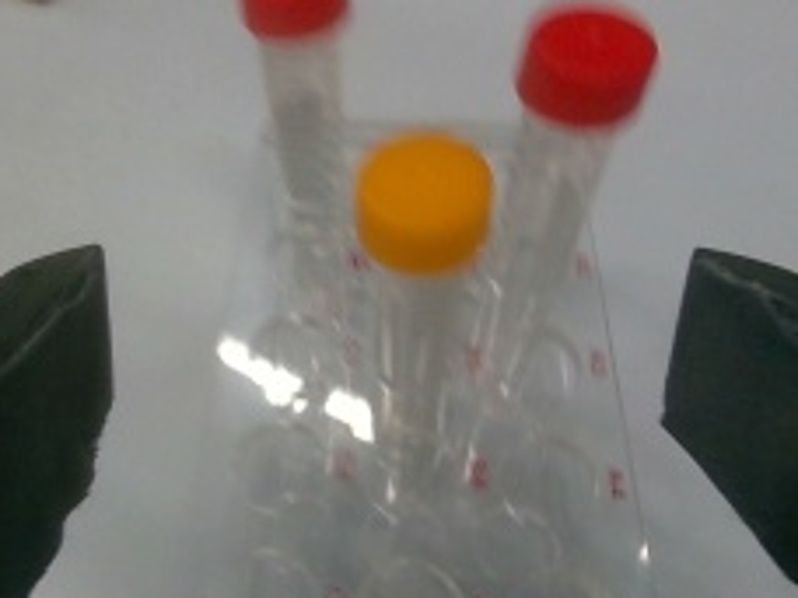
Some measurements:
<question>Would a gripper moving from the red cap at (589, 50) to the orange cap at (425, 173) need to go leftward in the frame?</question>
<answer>yes</answer>
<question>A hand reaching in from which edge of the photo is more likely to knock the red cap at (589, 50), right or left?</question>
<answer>right</answer>
